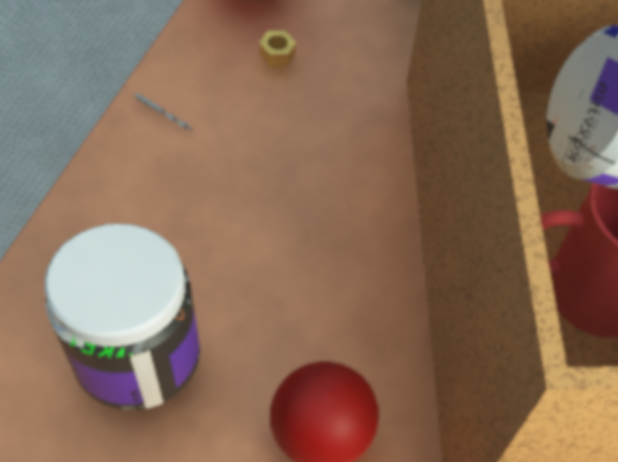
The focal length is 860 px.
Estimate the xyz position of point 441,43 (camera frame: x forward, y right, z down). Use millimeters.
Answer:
(580, 88, -124)

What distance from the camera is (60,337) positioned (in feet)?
1.62

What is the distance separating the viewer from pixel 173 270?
498mm

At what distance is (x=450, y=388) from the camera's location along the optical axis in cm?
52.3

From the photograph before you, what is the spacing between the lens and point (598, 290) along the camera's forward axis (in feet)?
1.83

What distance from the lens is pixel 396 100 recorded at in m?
0.72

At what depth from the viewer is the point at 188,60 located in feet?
2.39

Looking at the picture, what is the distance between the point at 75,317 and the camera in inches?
18.84

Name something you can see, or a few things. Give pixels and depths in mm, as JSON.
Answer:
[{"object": "mug", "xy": [613, 274], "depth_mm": 536}, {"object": "nut", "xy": [278, 42], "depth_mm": 738}]

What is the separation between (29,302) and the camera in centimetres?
59.7

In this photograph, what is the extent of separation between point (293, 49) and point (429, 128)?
0.549ft

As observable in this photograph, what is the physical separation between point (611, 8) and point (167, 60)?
35.2 cm

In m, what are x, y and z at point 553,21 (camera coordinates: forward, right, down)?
(0.662, 0.188, -0.162)
